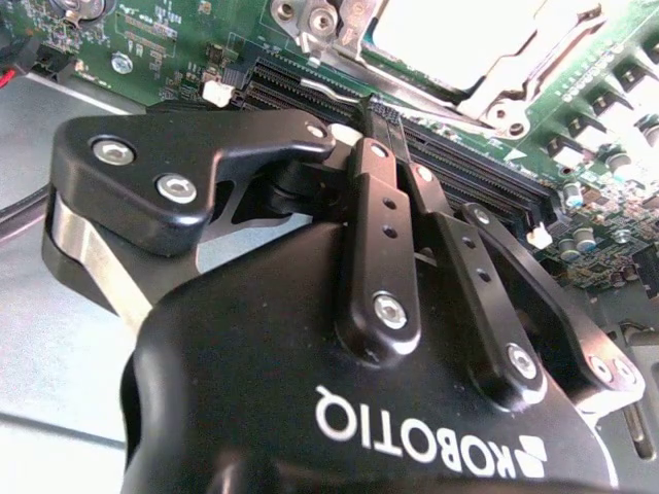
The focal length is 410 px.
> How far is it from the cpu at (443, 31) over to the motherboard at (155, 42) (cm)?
10.2
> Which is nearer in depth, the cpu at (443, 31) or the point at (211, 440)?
point at (211, 440)
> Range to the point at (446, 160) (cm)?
16.6
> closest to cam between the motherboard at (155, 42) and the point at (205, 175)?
point at (205, 175)
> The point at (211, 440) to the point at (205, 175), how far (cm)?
4.6
